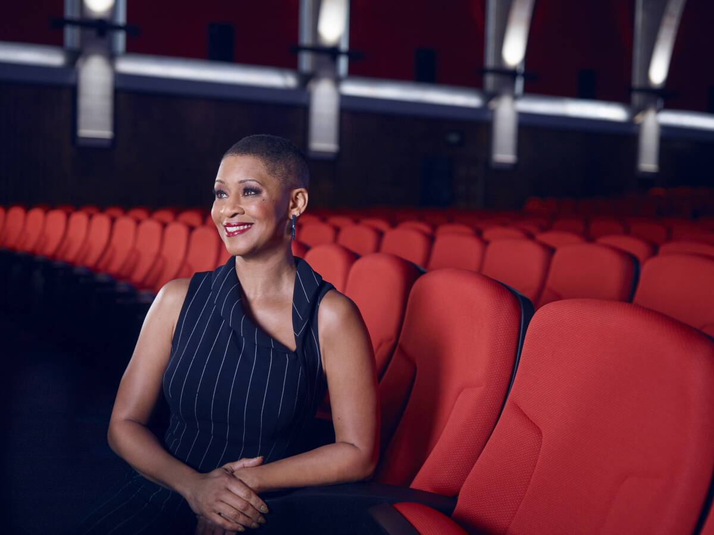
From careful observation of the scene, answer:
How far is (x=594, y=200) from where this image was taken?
15016 mm

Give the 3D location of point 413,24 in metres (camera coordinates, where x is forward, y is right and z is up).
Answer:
(17.75, 1.39, 5.93)

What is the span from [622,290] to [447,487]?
130cm

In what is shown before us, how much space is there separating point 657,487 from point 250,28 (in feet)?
52.7

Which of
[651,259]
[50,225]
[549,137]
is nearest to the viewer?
[651,259]

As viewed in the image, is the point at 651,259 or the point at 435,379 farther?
the point at 651,259

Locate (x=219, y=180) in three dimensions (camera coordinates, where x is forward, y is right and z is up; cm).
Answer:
(175, -33, 21)

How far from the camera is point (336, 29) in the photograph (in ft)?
51.9

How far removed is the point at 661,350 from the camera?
116 centimetres

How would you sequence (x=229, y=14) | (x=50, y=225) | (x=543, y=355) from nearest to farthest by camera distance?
(x=543, y=355) → (x=50, y=225) → (x=229, y=14)

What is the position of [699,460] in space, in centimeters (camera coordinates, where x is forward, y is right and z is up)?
(104, 49, -28)

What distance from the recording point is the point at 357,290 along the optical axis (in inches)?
94.7

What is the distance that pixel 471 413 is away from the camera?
5.25 ft

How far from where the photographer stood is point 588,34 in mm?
19891

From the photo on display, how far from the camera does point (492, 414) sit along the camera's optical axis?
5.24ft

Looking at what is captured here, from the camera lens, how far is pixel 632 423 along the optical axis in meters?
1.17

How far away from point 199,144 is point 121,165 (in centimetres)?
173

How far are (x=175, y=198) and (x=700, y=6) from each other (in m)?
16.0

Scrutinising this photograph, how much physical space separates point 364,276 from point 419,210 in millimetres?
10392

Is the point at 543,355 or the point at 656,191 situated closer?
the point at 543,355

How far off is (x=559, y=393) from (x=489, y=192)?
59.3ft

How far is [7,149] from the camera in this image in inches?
556

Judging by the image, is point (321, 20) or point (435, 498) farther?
point (321, 20)
